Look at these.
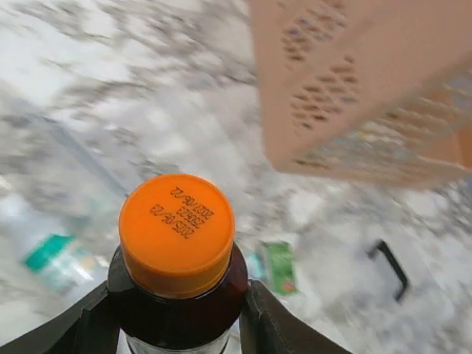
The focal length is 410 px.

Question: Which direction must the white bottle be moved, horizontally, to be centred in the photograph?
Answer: right

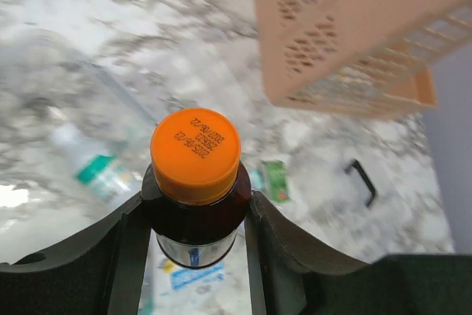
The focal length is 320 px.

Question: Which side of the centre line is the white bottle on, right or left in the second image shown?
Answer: left

